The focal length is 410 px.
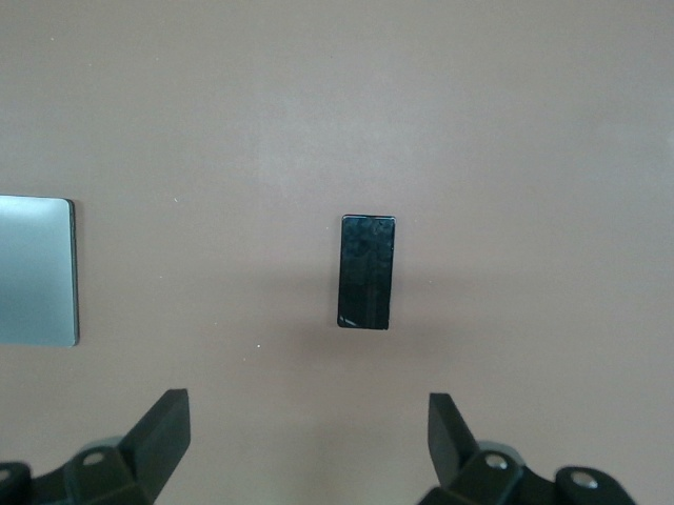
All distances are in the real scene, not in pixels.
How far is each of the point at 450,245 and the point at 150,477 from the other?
49.1cm

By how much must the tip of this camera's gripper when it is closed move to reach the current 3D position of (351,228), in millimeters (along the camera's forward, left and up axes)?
(391, -26, 94)

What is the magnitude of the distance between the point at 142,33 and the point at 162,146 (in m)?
0.147

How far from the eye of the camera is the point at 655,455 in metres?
0.592

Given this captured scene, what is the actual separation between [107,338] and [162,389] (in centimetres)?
10.9

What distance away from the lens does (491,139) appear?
538 mm

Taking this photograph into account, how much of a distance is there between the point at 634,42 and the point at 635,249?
0.269 meters

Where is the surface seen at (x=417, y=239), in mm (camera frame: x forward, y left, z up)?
(558, -106, 20)

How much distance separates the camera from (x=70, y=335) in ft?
1.894

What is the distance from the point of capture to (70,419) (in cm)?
60.3

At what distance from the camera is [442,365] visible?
581mm

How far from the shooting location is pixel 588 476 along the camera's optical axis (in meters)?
0.096

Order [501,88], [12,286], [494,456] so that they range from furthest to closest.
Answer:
[12,286], [501,88], [494,456]

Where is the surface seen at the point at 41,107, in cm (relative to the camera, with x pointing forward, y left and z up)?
(54.4, 40.2, 19.7)

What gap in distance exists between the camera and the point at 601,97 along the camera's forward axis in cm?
52.8

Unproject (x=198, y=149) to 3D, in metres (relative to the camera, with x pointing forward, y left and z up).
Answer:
(0.547, 0.190, 0.141)

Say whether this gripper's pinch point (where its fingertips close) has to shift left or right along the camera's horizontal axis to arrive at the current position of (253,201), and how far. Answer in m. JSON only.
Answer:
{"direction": "left", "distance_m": 0.107}

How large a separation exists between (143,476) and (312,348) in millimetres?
470

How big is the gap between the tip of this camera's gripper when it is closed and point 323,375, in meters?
0.439

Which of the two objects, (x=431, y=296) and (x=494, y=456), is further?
(x=431, y=296)

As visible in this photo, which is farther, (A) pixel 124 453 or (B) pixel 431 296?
(B) pixel 431 296

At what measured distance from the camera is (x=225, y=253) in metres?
0.566

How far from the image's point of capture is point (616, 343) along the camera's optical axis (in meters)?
0.572

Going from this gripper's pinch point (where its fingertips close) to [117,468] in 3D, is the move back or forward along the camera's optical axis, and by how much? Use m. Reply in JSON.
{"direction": "back", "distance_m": 0.057}

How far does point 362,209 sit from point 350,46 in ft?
0.695

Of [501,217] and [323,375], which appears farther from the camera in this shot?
[323,375]

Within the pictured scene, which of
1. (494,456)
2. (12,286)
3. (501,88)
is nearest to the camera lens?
(494,456)
